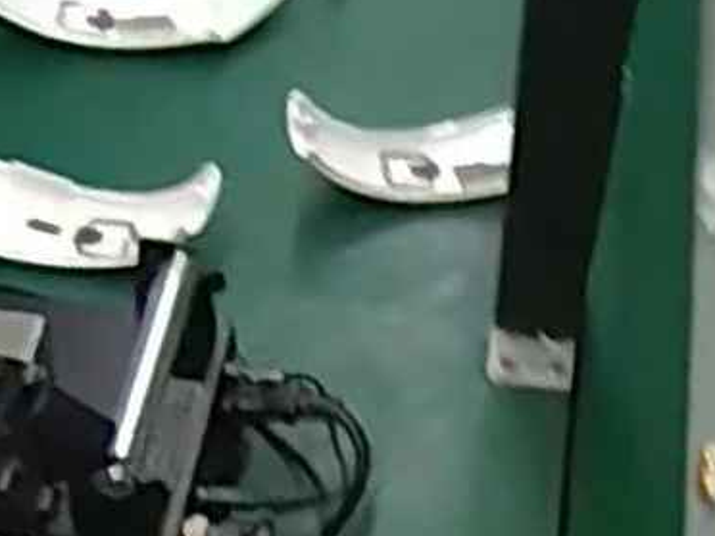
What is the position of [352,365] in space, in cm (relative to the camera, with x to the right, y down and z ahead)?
(-0.2, 4.8, 71.6)

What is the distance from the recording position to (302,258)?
75.9 cm

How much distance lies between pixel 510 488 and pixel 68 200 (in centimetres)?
26.8

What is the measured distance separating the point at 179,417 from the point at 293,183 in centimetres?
19.6

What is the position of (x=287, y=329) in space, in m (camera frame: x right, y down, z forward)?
(-0.034, 0.031, 0.735)

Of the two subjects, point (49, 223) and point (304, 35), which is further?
point (304, 35)

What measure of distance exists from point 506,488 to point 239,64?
29.4cm

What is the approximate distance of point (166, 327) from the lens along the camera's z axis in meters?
0.588

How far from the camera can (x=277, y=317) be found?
738mm

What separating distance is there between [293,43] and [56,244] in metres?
0.181

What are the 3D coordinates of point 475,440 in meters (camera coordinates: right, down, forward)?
(0.056, 0.082, 0.689)

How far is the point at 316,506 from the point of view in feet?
2.058

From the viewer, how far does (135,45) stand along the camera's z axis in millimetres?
829

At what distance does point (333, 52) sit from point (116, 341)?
0.977 feet

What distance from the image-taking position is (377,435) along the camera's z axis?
0.696 metres

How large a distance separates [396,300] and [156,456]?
0.179m

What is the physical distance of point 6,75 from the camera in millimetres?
847

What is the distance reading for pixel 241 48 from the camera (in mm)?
828

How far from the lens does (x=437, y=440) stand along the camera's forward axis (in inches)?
27.26
